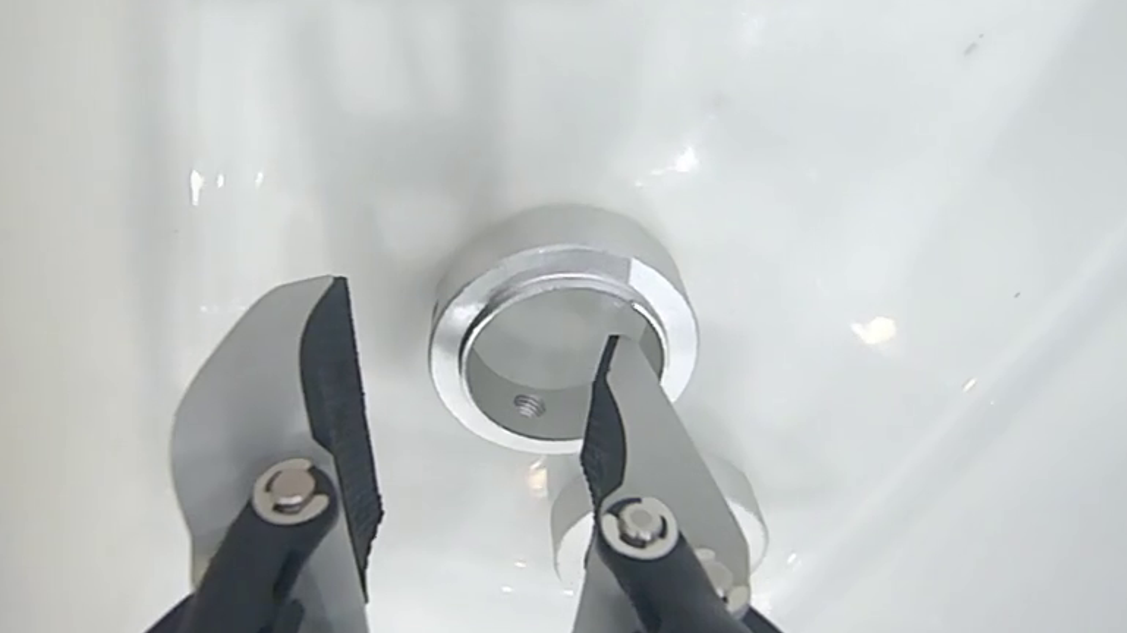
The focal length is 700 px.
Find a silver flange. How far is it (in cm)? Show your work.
Position in the image: (528, 305)
Edges: (437, 388), (673, 267)
Size in the image = sqrt((673 - 437)^2 + (388 - 267)^2) = 265 px
Physical size ≈ 4.9 cm
Depth = focal length * physical size / size in the image = 700 * 4.9 / 265 = 12.9 cm
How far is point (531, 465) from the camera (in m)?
0.168
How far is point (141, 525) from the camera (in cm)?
18.2
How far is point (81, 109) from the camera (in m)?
0.113
